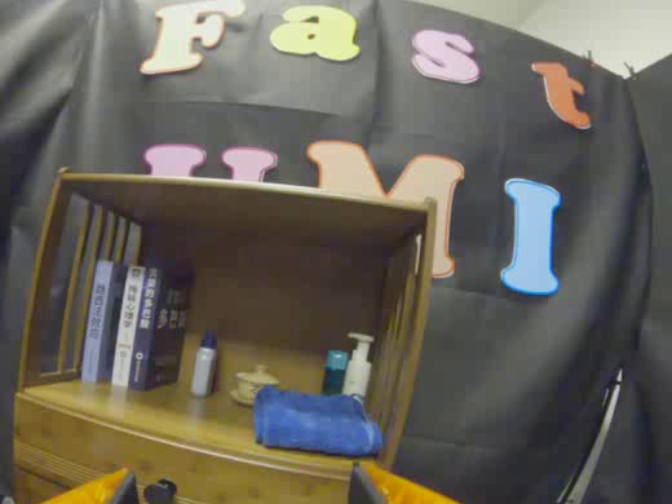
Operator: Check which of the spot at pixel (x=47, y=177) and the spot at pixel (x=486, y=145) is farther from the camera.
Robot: The spot at pixel (x=486, y=145) is more distant.
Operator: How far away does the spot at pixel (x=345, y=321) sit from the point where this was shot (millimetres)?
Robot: 824 millimeters.
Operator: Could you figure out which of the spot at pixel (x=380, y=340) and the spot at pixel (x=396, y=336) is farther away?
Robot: The spot at pixel (x=380, y=340) is further.
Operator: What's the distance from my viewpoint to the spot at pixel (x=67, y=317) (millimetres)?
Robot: 571 millimeters or so.
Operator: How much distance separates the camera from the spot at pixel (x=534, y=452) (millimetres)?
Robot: Approximately 852 millimeters.
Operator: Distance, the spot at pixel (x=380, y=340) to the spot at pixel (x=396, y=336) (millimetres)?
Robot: Around 112 millimeters, point to point.
